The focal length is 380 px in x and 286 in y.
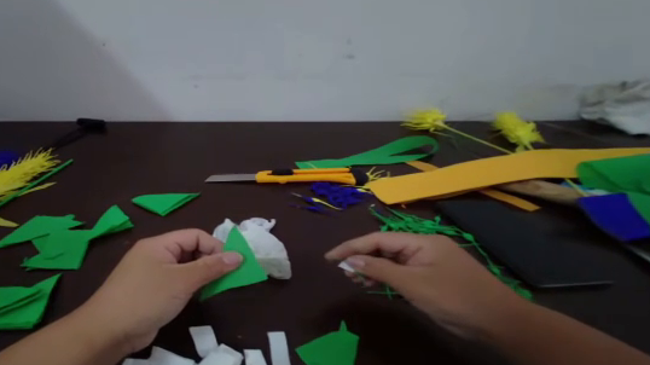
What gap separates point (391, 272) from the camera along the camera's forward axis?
0.286m

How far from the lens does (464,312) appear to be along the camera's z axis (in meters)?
0.268

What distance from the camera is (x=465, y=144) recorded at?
734 mm

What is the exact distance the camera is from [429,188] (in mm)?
554

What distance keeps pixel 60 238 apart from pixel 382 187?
16.08 inches

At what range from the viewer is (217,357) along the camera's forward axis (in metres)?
0.249

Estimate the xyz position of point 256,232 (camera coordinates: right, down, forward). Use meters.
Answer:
(-0.073, 0.071, 0.395)

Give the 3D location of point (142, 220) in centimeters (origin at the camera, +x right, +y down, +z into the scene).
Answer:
(-20.8, 5.9, 39.9)

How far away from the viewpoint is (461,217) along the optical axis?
496 millimetres

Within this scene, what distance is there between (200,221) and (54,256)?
0.163 metres

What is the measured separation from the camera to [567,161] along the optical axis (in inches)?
24.88

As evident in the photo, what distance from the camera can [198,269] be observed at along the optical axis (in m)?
0.231

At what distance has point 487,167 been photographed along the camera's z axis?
0.618 m

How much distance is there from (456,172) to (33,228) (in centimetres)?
55.9

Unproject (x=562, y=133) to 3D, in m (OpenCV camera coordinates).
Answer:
(0.444, -0.126, 0.945)
